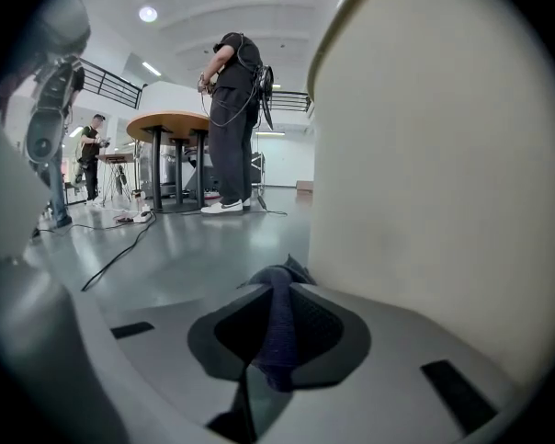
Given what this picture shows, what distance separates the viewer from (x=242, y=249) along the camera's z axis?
1.691 feet

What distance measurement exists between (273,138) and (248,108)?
5.079 m

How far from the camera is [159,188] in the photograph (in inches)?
38.35

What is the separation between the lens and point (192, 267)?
37.2 cm

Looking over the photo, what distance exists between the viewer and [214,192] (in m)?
1.914

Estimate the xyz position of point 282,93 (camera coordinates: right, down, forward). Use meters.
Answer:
(0.168, -4.686, 3.887)

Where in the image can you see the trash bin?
(434, 167)

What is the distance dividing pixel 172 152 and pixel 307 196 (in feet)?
7.938

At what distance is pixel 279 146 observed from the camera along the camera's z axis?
5275mm

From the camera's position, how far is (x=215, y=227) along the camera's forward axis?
73.1cm

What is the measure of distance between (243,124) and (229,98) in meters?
0.207

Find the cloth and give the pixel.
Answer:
(273, 338)

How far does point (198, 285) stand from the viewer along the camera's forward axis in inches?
11.94

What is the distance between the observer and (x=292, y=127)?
14.835ft

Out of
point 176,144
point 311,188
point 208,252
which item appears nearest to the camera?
point 208,252

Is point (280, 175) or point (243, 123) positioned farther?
point (280, 175)

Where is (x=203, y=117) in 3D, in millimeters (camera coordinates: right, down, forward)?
(-545, -756, 784)

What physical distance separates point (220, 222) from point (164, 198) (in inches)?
67.81

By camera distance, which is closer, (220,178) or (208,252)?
(208,252)
